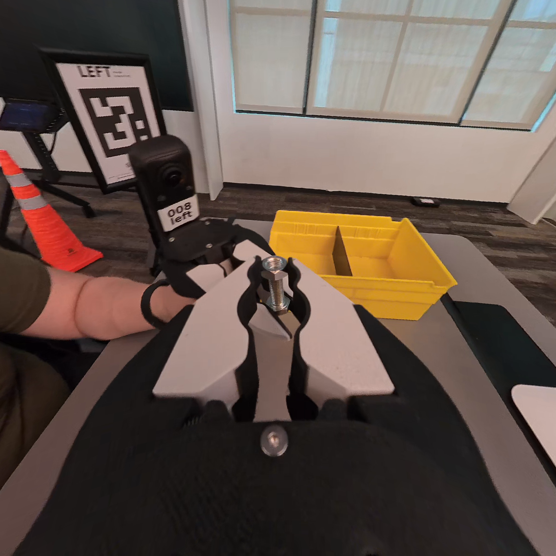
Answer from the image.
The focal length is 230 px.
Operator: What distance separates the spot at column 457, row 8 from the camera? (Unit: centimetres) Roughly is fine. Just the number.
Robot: 186
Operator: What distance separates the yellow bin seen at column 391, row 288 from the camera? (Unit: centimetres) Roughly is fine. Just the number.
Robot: 36
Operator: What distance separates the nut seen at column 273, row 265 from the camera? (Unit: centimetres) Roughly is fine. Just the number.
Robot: 15
